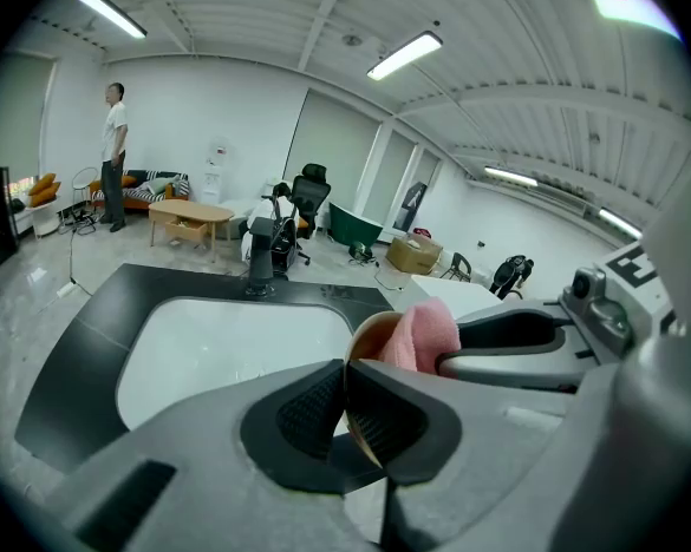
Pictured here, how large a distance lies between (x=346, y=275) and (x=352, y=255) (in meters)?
0.680

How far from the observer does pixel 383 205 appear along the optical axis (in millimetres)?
3817

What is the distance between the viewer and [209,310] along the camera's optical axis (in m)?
0.331

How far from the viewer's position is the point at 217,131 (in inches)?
75.06

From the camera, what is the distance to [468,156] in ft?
9.562

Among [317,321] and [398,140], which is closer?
[317,321]

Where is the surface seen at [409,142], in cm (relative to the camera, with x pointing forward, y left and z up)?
(318.3, -138.5, 289.6)

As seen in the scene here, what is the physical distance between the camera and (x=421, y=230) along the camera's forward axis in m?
3.803

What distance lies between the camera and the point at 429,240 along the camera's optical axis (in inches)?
126.32

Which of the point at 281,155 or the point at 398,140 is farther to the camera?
the point at 398,140

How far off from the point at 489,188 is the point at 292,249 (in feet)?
16.403

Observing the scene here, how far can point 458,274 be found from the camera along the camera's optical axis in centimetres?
315.4

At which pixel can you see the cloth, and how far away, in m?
(422, 336), 0.116 m

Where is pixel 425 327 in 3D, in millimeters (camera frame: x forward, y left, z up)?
(115, -56, -36)

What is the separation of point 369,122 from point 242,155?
2.393 metres

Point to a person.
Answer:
[112, 151]

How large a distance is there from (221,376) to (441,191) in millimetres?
5169

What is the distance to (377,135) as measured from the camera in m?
2.941

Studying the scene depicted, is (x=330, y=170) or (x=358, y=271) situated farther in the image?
(x=330, y=170)
